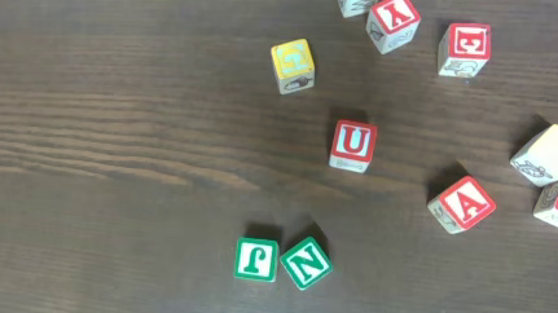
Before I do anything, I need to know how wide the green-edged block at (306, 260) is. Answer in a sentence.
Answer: It measures about 2.9 cm.
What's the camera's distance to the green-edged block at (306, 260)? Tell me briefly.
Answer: Roughly 30.9 cm.
